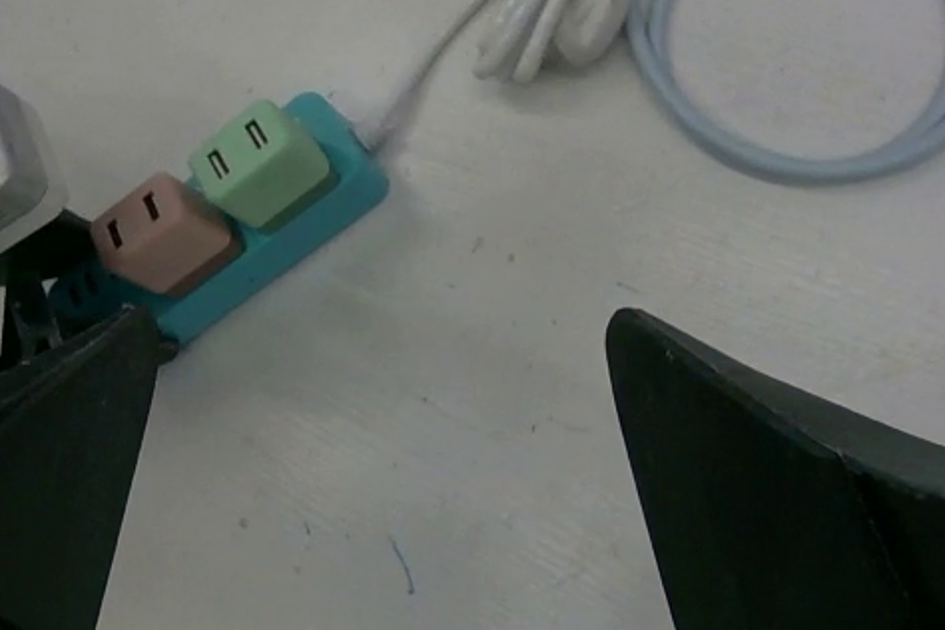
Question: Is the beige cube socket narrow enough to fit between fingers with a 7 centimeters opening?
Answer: yes

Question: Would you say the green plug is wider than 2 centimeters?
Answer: yes

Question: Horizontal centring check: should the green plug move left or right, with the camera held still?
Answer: right

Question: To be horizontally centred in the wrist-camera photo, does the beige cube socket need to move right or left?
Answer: right

